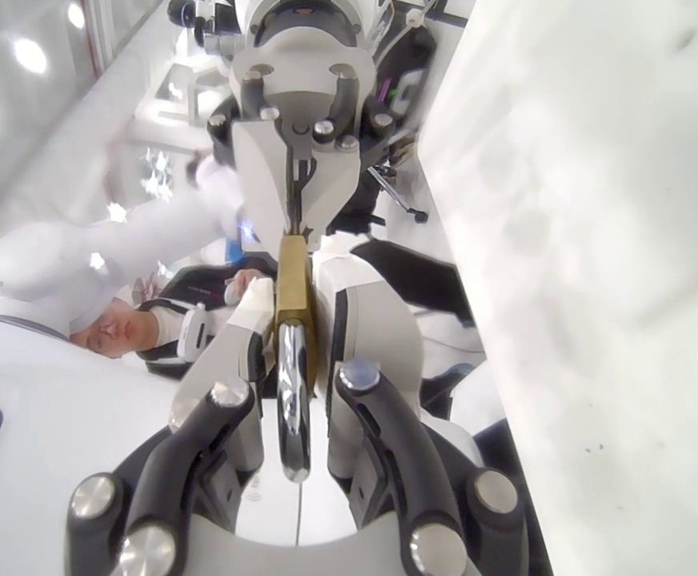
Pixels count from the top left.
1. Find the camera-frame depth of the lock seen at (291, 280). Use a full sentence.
The lock seen at (291, 280) appears at a camera distance of 10.2 cm.
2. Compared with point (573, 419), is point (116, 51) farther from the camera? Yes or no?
Yes.
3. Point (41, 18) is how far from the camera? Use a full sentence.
Looking through the camera, point (41, 18) is about 340.7 cm away.
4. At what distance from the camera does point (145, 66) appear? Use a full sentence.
Along the camera's viewing axis, point (145, 66) is 458.1 cm out.
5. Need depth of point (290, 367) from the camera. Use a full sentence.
The distance between the lens and point (290, 367) is 9.1 cm.
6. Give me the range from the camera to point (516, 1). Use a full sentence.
From the viewpoint of this photo, point (516, 1) is 36.6 cm away.
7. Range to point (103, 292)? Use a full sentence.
Point (103, 292) appears at a camera distance of 48.7 cm.
